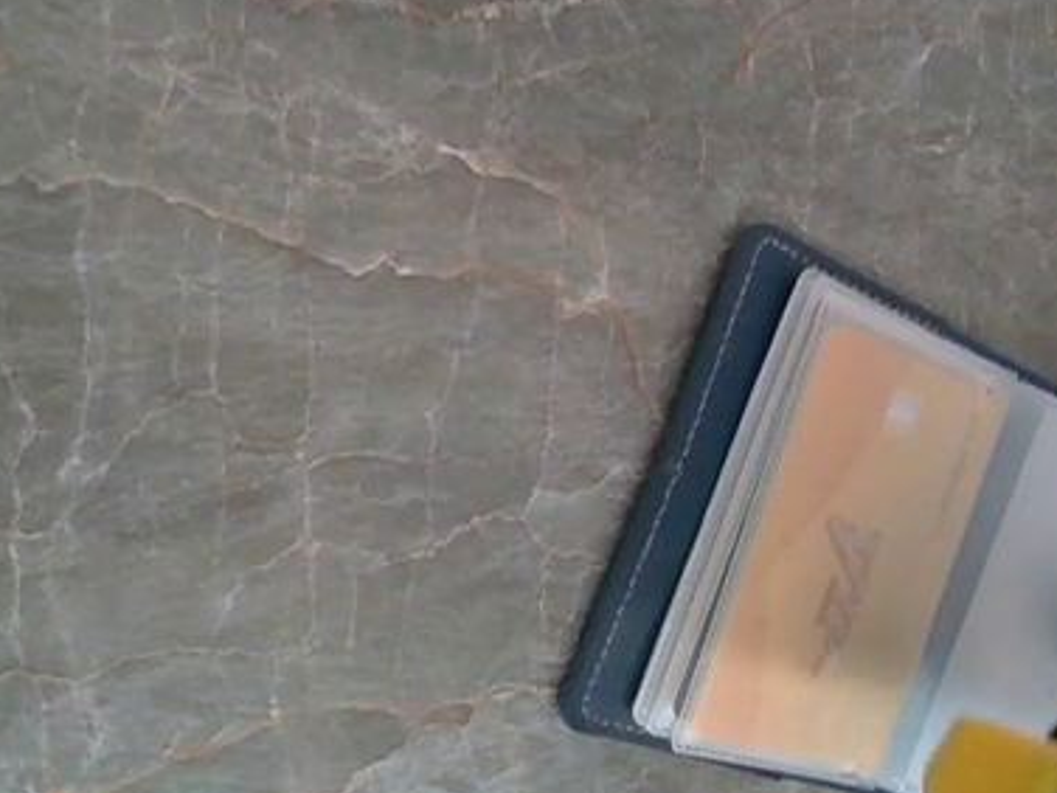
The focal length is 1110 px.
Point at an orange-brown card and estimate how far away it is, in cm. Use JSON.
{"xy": [811, 659], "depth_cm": 22.4}
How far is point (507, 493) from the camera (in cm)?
20.2
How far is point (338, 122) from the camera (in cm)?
18.0
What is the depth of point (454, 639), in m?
0.201
